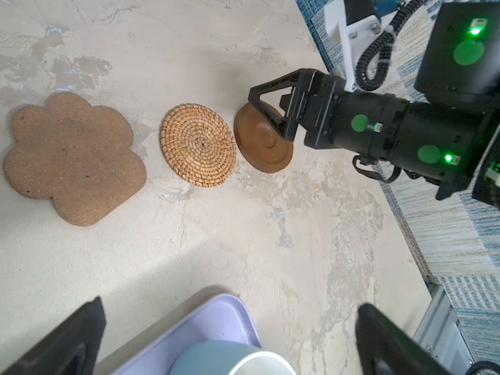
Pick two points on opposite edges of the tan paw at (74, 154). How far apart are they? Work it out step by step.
Real size: about 10.4 cm
Edge pixels: (49, 198), (104, 106)
Size in the image = sqrt((104 - 49)^2 + (198 - 106)^2) = 107 px
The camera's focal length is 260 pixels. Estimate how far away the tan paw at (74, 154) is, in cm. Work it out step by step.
Distance = focal length * real size / size in the image = 260 * 10.4 / 107 = 25.3 cm
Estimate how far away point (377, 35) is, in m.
0.245
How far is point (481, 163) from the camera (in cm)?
18.5
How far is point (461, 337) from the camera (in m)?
0.537
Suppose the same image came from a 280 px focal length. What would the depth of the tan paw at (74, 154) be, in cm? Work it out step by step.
Distance = focal length * real size / size in the image = 280 * 10.4 / 107 = 27.2 cm
